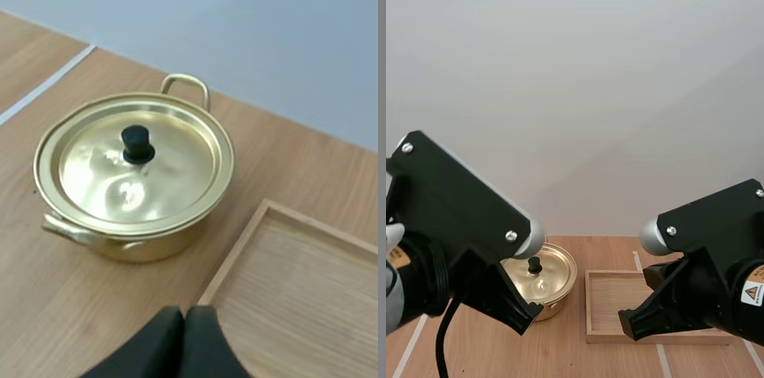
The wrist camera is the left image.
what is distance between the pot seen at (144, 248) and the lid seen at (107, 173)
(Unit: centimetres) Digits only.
7

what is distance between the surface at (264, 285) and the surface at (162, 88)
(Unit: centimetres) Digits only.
22

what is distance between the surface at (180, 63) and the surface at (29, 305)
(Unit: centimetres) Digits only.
34

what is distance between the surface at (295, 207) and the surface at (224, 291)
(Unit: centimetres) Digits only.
12

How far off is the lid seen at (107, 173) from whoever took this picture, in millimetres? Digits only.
396

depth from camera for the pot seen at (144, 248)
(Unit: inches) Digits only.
15

